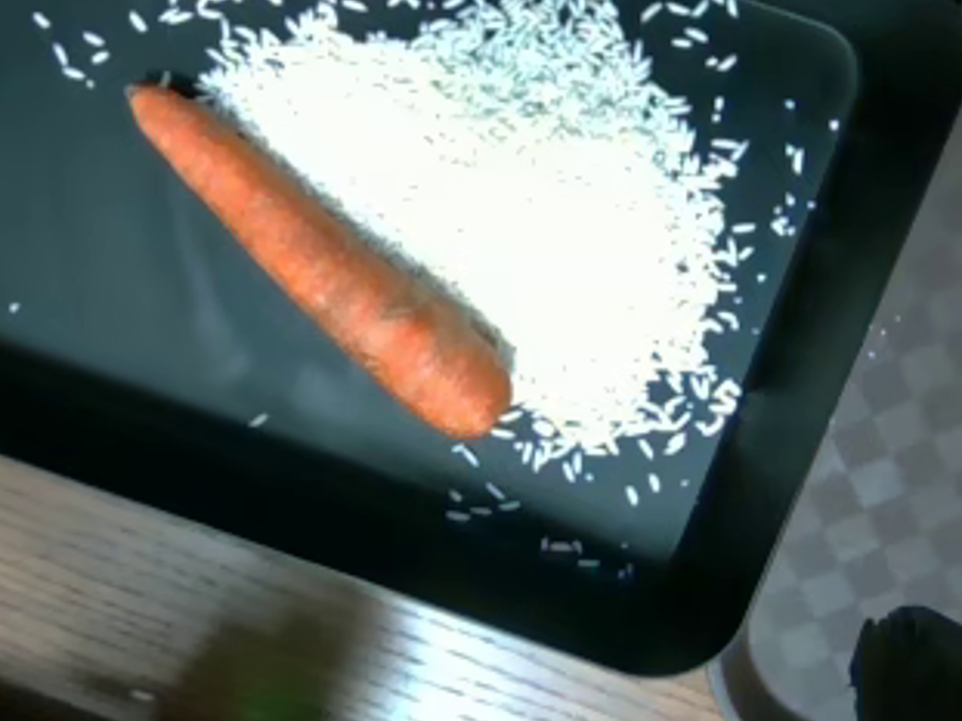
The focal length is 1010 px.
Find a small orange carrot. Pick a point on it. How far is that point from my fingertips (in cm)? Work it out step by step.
Where the fingertips would meet: pixel (364, 668), depth ≈ 9.5 cm
Small orange carrot: pixel (400, 326), depth ≈ 26.8 cm
Ahead = object depth - fingertip depth = 26.8 - 9.5 = 17.3 cm
Right of the fingertips ≈ 0.8 cm
Down from the fingertips ≈ -3.0 cm
Total distance = sqrt(ahead^2 + right^2 + down^2) = sqrt(17.3^2 + 0.8^2 + (-3.0)^2) = 17.6 cm
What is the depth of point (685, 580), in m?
0.286
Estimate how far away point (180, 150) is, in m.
0.277
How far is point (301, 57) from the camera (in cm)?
28.3
